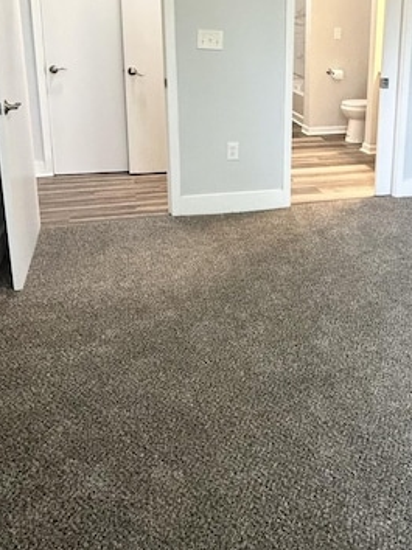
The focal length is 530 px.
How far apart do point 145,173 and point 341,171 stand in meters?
1.77

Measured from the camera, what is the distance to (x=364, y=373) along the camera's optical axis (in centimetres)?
214

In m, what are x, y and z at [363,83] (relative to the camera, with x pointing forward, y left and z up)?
(5.96, -1.93, 2.37)

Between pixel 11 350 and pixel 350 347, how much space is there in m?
1.39

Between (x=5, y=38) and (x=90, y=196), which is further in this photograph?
(x=90, y=196)

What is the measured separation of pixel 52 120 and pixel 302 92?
3.07 m

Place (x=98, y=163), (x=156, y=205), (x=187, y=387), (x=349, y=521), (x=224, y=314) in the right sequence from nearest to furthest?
(x=349, y=521) → (x=187, y=387) → (x=224, y=314) → (x=156, y=205) → (x=98, y=163)

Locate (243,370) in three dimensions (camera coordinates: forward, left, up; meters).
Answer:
(2.22, -0.17, -0.34)

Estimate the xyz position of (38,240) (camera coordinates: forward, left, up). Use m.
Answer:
(3.49, 0.99, 0.27)

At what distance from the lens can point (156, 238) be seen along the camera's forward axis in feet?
11.2

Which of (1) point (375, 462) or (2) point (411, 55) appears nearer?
(1) point (375, 462)

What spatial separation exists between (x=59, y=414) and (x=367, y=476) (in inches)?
41.5

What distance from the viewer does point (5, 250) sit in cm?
328

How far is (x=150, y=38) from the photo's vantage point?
4328mm

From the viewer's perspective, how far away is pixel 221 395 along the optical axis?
2.11 metres

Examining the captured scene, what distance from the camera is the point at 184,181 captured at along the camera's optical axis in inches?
141

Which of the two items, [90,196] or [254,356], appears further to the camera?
[90,196]

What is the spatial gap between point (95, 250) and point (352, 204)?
1.80 m

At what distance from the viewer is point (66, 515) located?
174 cm

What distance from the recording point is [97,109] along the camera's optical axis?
4642 mm

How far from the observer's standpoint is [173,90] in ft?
10.8

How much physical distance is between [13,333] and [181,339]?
0.73 m

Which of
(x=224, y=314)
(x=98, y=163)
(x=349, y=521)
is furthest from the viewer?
(x=98, y=163)
